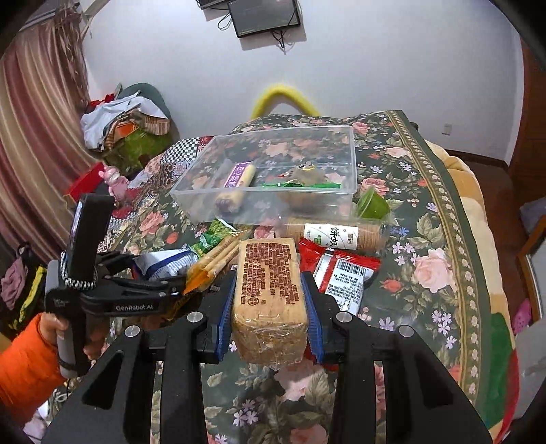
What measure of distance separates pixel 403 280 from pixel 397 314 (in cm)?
4.1

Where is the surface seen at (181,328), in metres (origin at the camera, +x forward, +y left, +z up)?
(0.067, 0.031, -0.037)

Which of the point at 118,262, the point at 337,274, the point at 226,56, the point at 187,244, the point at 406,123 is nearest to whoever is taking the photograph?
the point at 337,274

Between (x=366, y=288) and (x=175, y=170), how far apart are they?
0.96 meters

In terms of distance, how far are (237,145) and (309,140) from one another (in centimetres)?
13.5

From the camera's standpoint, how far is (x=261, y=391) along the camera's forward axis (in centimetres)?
14.8

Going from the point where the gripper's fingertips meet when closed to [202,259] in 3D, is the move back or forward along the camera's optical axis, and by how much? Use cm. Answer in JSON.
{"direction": "forward", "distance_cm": 7.3}

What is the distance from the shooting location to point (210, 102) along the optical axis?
4.397 feet

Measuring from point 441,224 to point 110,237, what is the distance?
943 mm

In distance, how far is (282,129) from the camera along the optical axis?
32.5cm

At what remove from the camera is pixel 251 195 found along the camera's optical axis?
0.25 meters

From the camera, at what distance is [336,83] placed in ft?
3.54

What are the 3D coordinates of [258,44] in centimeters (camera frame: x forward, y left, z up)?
(96.8, 5.4, 115.3)

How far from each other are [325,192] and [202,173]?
22.6 cm

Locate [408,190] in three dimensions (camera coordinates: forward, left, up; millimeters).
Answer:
(267, -217, 55)

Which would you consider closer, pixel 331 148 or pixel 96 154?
pixel 331 148

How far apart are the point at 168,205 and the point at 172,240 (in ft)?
0.30

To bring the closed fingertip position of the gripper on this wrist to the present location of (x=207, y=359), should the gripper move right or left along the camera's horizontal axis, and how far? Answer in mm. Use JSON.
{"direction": "left", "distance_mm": 22}

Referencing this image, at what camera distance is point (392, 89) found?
0.99 meters

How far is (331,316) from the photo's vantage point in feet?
0.25

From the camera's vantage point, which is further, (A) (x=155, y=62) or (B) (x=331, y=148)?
(A) (x=155, y=62)

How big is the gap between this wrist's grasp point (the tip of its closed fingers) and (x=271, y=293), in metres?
0.03

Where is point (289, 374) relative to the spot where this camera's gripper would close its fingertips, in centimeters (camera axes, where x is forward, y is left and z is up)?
(2.7, -1.9, -9.8)

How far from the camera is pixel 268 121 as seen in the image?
0.63 m

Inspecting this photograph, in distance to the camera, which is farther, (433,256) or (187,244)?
(187,244)

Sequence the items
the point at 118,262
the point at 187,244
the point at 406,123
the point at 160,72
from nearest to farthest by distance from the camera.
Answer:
the point at 118,262 < the point at 187,244 < the point at 406,123 < the point at 160,72

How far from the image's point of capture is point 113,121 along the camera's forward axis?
1.06 metres
